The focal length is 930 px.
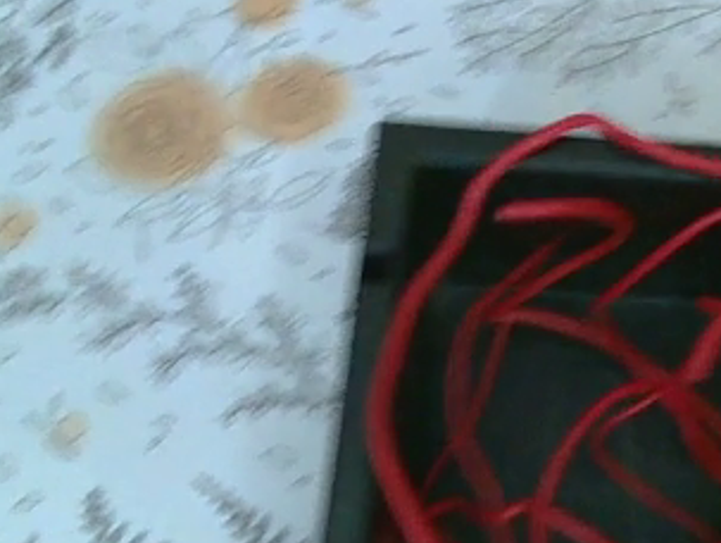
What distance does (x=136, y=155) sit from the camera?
298 millimetres

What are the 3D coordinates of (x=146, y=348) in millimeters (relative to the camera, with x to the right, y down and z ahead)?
(-59, 22, 276)

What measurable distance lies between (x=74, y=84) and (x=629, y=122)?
175 millimetres

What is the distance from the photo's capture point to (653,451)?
0.241 meters

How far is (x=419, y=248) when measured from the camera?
0.202 meters

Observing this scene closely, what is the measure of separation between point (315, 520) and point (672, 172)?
0.434 feet

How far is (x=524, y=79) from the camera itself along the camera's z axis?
289 millimetres

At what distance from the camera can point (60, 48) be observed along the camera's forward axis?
1.034 feet

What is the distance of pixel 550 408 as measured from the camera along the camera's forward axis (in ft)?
0.816

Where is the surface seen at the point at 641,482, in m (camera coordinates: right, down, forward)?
(0.075, 0.056, 0.239)

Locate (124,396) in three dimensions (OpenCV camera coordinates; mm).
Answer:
(-64, 35, 272)

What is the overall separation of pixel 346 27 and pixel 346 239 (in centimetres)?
7.4

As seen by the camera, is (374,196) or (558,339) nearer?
(374,196)

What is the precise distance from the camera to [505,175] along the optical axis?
0.646 feet

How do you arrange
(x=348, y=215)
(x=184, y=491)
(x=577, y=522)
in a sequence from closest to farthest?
(x=577, y=522)
(x=184, y=491)
(x=348, y=215)

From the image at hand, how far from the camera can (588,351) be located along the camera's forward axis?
0.252 m

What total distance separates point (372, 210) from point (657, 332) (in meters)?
0.101

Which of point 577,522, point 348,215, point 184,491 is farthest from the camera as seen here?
point 348,215

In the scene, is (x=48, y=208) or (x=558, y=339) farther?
(x=48, y=208)

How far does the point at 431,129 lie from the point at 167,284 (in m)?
0.113

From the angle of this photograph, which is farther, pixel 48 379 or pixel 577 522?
pixel 48 379

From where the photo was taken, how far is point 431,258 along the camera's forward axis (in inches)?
8.07

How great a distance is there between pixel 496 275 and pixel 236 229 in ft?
0.268
